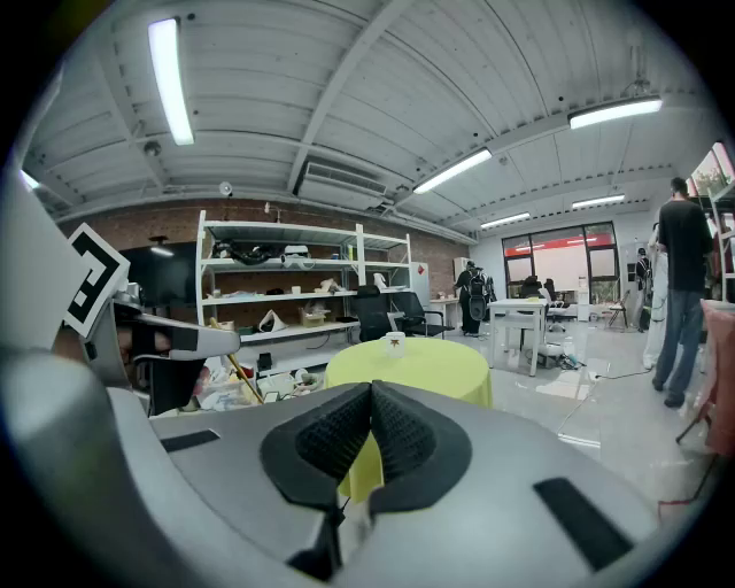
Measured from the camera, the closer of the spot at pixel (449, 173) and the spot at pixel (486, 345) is the spot at pixel (449, 173).
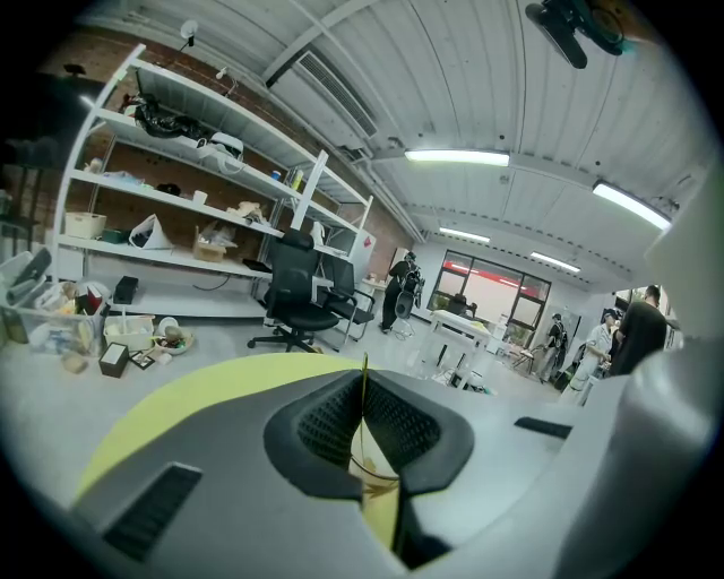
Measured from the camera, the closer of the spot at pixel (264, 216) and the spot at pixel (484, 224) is the spot at pixel (264, 216).
